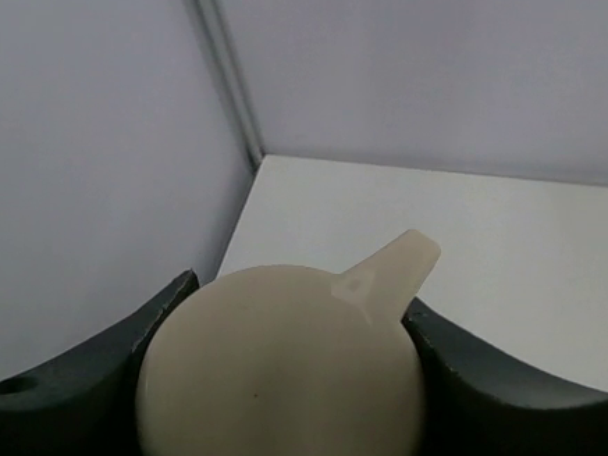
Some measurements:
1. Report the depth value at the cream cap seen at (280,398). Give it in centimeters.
8.9
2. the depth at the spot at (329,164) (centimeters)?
81.0
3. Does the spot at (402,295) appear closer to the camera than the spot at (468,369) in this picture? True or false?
False
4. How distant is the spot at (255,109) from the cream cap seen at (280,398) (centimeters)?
71.5
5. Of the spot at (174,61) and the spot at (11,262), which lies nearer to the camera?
spot at (11,262)
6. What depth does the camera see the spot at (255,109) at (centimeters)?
77.3
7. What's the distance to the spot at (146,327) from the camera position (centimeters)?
10.2
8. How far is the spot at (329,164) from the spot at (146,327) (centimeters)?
72.1
